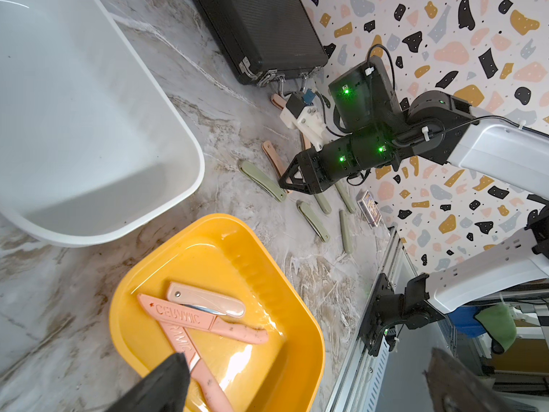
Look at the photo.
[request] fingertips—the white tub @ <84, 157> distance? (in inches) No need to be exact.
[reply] About 11 in from the white tub @ <84, 157>.
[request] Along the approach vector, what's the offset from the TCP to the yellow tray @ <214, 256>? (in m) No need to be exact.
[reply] 0.20 m ahead.
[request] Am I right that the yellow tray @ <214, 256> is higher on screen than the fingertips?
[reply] Yes.
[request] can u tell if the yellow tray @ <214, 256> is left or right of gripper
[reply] From what I can see, left.
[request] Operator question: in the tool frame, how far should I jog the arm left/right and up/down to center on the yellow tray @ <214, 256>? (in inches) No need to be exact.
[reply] Shift 5 in left and 3 in down.
